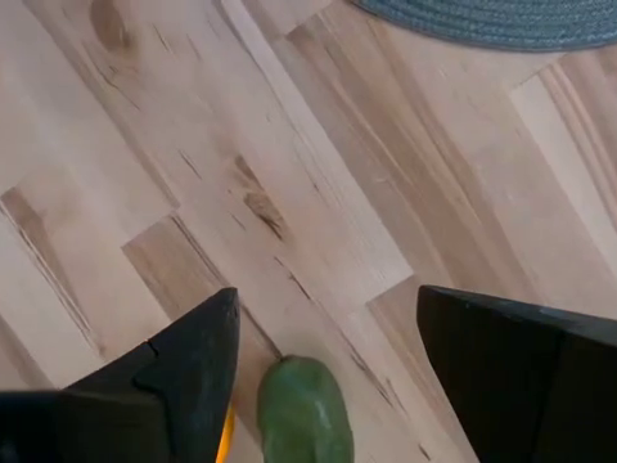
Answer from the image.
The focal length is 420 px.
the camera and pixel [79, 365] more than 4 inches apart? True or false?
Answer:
True
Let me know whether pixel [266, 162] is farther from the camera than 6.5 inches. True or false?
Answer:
True
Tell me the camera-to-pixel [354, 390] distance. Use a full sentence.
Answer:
The distance from the camera to pixel [354, 390] is 9.4 inches.
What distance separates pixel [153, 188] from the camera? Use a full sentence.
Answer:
The range from the camera to pixel [153, 188] is 9.0 inches.
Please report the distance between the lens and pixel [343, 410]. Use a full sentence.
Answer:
Seen from the camera, pixel [343, 410] lies at a depth of 8.5 inches.
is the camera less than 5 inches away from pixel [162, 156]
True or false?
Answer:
False
